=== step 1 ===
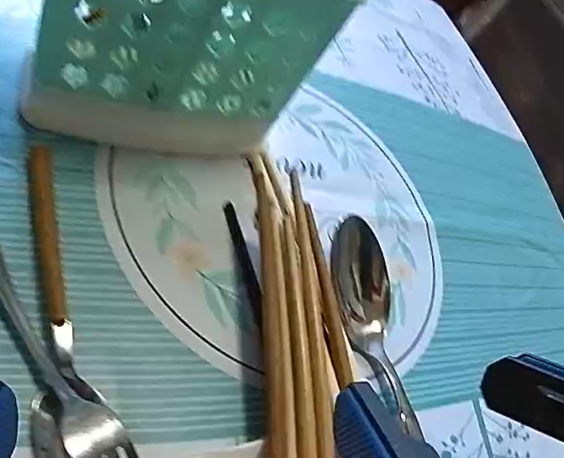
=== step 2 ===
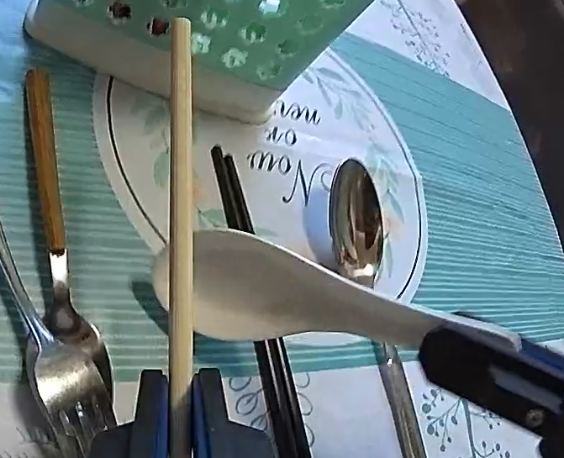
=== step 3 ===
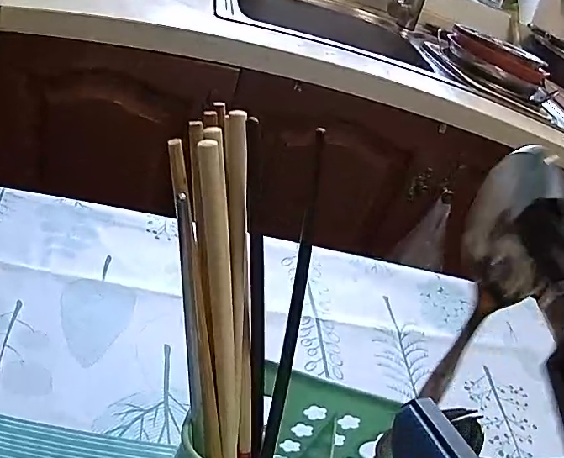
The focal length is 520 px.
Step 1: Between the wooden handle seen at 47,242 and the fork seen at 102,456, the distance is 8 cm.
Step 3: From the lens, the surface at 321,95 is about 73 cm away.
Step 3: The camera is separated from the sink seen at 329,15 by 98 cm.
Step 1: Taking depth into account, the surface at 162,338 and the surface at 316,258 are 8 cm apart.
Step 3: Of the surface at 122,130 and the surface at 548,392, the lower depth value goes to the surface at 548,392.
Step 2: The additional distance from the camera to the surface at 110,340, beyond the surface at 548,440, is 5 cm.
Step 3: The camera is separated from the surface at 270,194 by 83 cm.
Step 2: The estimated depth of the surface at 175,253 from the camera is 13 cm.
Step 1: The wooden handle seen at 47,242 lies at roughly 18 cm from the camera.
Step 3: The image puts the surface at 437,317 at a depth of 51 cm.
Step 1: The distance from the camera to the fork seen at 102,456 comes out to 14 cm.
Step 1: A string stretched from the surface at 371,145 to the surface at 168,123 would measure 15 cm.
